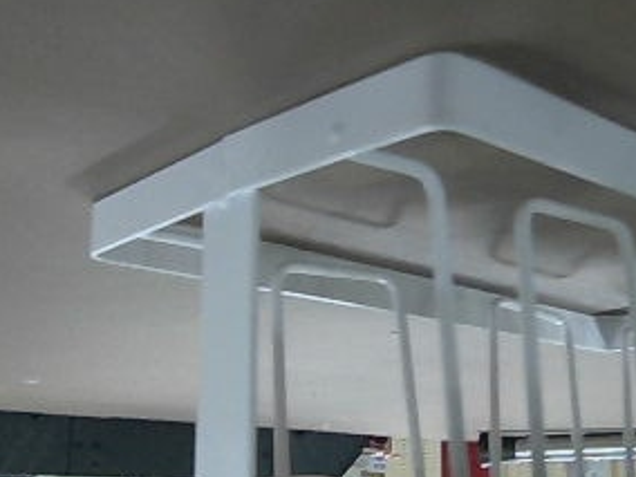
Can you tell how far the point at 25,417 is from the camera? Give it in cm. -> 80.5 cm.
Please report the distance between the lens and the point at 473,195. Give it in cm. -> 26.4 cm.
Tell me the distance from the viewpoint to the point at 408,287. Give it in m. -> 0.344 m.
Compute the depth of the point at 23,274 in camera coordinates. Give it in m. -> 0.360 m.
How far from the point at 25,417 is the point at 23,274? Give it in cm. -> 47.7 cm.
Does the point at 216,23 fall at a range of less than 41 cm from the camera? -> Yes.
